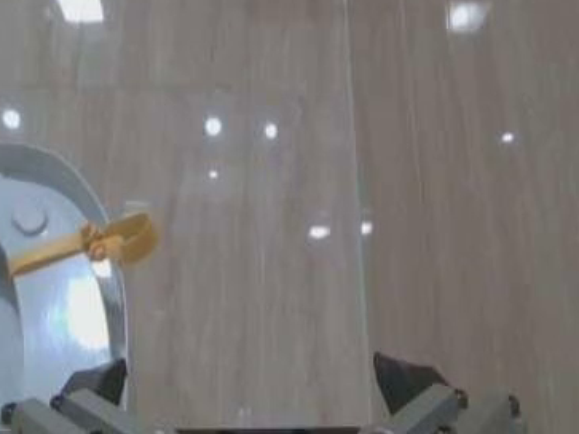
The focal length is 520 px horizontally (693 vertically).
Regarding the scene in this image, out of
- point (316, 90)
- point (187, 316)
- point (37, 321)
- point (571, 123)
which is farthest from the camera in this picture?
point (316, 90)

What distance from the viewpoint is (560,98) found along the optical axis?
1.124 feet

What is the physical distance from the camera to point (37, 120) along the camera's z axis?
76.3cm

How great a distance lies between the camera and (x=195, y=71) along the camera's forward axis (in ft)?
2.764

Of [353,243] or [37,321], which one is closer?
[37,321]

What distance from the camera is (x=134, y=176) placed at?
2.483 feet

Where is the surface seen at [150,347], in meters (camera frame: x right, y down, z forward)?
(-0.185, 0.131, 0.669)

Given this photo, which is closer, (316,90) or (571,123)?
(571,123)

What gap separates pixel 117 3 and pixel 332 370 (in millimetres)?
583

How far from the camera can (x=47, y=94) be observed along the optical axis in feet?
2.572

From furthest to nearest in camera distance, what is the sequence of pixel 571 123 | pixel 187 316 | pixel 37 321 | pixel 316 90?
pixel 316 90 > pixel 187 316 > pixel 37 321 > pixel 571 123

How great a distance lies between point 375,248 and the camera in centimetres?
71.9

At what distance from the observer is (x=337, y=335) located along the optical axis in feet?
2.348

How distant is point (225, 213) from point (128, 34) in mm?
301

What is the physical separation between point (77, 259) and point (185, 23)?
48.8 centimetres

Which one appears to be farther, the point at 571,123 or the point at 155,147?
the point at 155,147

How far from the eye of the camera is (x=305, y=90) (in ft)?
2.833

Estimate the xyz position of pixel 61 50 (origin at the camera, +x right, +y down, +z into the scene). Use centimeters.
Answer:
(-37.9, -20.9, 81.5)

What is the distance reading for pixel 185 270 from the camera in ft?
2.350

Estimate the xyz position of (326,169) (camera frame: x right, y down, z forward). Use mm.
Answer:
(57, -55, 814)

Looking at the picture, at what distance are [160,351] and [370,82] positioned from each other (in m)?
0.417

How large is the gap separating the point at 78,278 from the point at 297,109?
1.563 feet

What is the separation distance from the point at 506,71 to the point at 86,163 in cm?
58.7
